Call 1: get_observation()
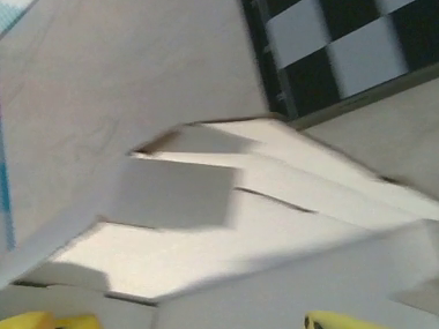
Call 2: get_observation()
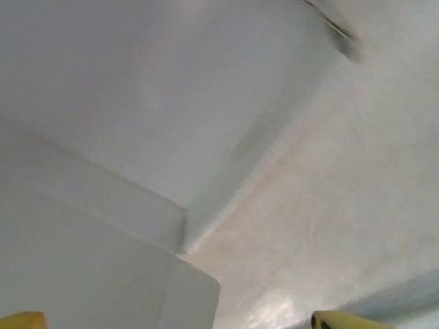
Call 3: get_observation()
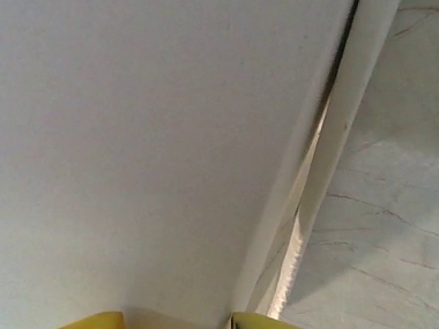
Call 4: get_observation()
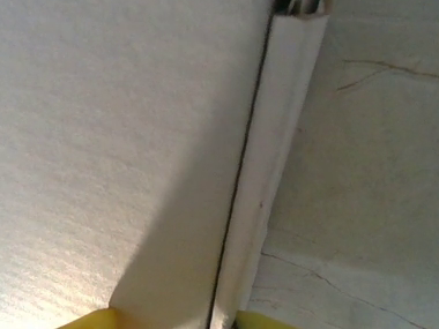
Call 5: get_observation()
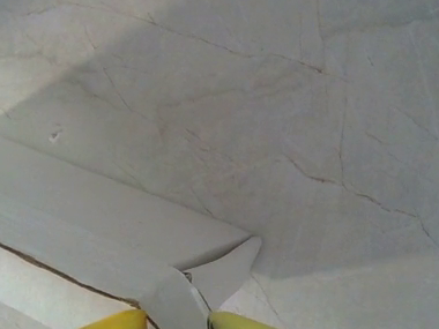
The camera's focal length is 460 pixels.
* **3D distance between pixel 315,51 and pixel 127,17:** 0.109 m.
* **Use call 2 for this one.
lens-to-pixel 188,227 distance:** 0.261 m.
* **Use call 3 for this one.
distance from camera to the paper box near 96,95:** 0.091 m.
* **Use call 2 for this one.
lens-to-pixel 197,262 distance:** 0.280 m.
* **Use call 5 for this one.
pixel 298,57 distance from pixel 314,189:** 0.067 m.
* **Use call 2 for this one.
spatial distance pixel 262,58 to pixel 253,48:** 0.006 m.
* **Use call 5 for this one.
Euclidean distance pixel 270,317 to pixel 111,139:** 0.133 m.
